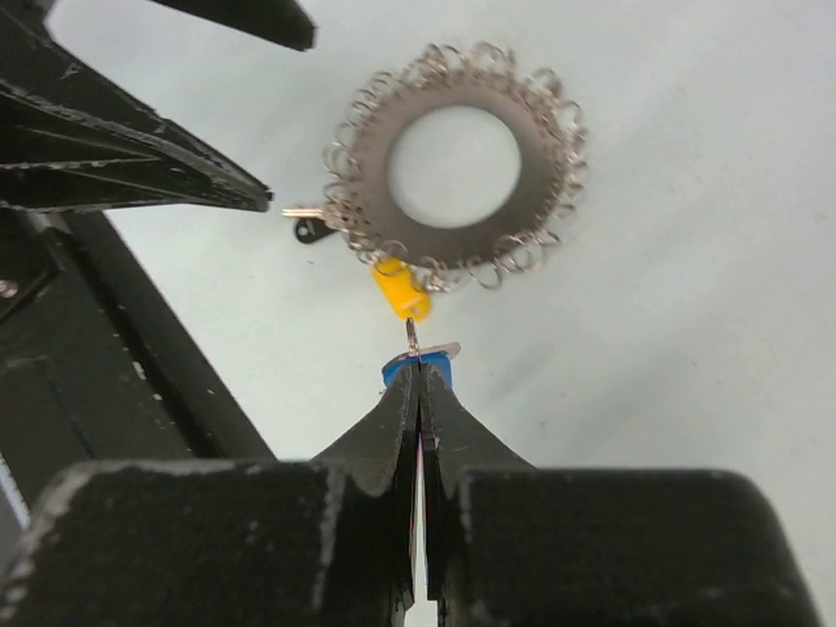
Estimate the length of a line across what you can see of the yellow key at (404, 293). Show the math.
Actual size: about 4.5 cm
Endpoints: (380, 261), (422, 317)
Apparent size = sqrt((422 - 380)^2 + (317 - 261)^2) = 70 px
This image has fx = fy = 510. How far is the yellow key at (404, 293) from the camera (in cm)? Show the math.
Depth = focal length * actual size / apparent size = 510 * 4.5 / 70 = 32.8 cm
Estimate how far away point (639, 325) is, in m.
0.282
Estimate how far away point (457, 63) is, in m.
0.341
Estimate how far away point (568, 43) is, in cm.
32.6
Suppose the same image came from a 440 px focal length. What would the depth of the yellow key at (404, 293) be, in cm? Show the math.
Depth = focal length * actual size / apparent size = 440 * 4.5 / 70 = 28.3 cm
